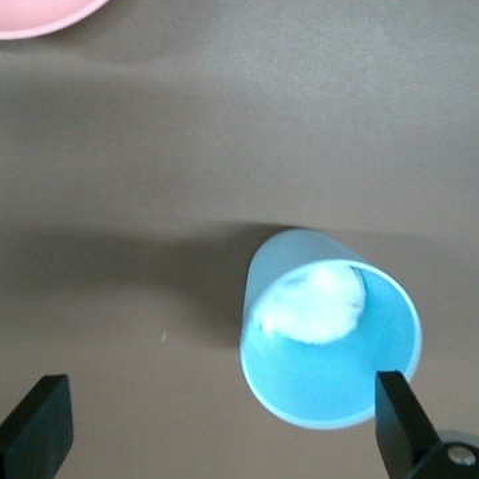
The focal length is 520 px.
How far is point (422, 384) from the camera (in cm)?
31.0
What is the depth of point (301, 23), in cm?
25.9
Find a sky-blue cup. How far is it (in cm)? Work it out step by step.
Pixel: (311, 375)
Opposite edges: (270, 409), (367, 264)
Size in pixels = sqrt((367 - 270)^2 + (409 - 264)^2) = 174 px
Actual size ≈ 8.1 cm
Depth = focal length * actual size / size in pixels = 520 * 8.1 / 174 = 24.2 cm
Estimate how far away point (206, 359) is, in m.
0.292
